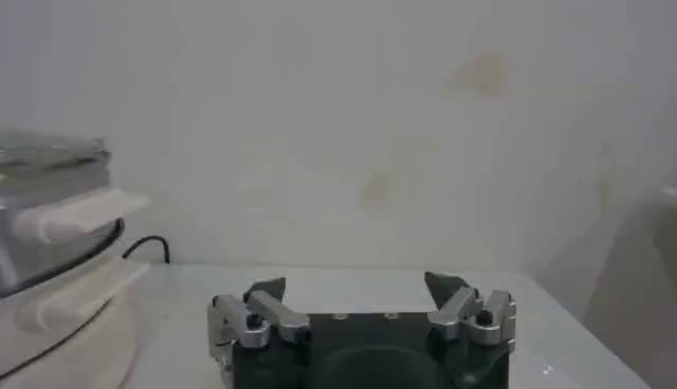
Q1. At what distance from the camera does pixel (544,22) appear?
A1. Around 0.506 m

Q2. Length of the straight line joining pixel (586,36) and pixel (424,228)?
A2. Around 0.379 m

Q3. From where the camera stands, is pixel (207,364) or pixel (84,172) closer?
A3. Pixel (84,172)

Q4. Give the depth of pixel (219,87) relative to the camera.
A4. Around 0.534 m

